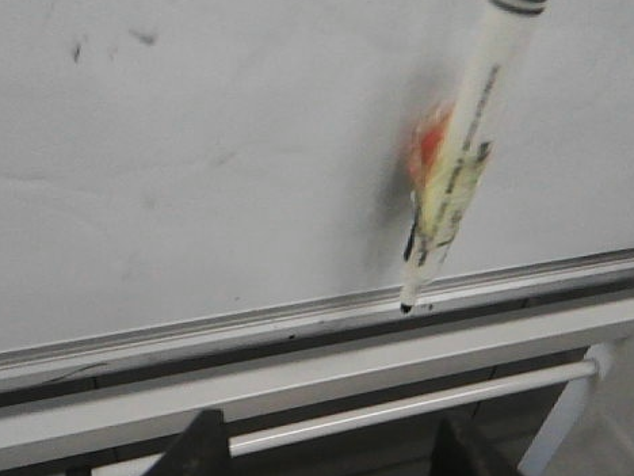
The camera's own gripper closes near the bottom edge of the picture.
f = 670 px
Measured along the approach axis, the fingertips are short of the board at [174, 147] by 10.9 centimetres.
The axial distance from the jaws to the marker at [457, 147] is 10.9 centimetres.
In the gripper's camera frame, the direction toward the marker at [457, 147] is up.
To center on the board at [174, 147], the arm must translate left.
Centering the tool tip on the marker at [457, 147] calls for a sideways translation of 4.0 centimetres to the right.
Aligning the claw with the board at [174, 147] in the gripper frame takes 4.8 centimetres to the left and 3.5 centimetres up.
